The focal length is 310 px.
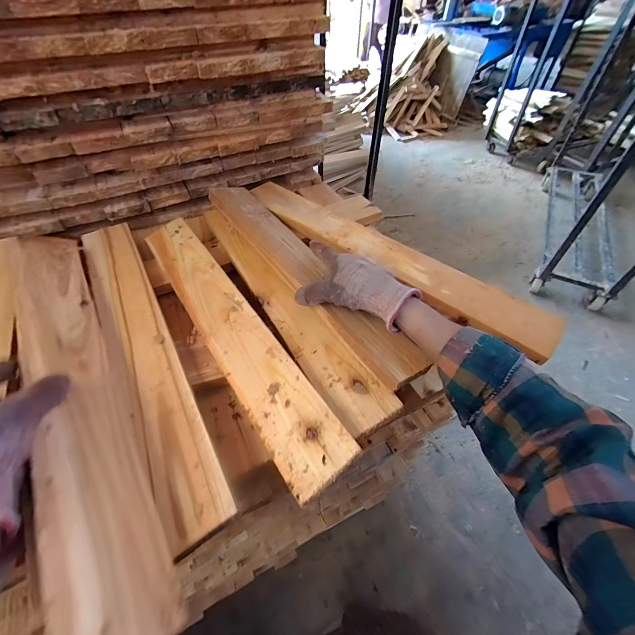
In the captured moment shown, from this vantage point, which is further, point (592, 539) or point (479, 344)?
point (479, 344)

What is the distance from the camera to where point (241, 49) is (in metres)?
0.495

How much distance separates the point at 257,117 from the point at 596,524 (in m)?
0.669

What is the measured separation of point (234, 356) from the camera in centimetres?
36.1

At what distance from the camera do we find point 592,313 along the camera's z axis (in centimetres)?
200.1

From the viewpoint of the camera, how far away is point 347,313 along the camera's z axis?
0.394 metres

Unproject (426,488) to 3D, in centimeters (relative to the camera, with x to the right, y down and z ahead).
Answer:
(44.0, 69.5, 125.3)

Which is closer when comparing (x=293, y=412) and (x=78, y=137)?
(x=293, y=412)

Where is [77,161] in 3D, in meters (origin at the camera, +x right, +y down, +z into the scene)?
(-0.393, -0.255, 0.506)

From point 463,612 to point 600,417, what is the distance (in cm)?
116.4

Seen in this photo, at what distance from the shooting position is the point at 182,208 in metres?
0.629

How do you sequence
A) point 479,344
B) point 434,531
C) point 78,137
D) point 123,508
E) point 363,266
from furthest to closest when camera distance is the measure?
point 434,531 → point 78,137 → point 363,266 → point 479,344 → point 123,508

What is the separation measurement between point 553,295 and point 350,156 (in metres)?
1.628

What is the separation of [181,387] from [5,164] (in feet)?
1.425

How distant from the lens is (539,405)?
10.75 inches

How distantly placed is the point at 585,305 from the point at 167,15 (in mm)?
2526

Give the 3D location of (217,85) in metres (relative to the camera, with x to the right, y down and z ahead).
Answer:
(-0.165, -0.382, 0.508)

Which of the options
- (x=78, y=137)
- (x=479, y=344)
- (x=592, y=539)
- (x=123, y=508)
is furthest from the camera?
(x=78, y=137)

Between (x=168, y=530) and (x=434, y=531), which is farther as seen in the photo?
(x=434, y=531)

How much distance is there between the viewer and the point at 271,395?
1.067ft

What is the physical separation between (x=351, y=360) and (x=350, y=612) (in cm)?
110.9

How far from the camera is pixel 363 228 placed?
0.532 m

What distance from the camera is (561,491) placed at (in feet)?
0.748
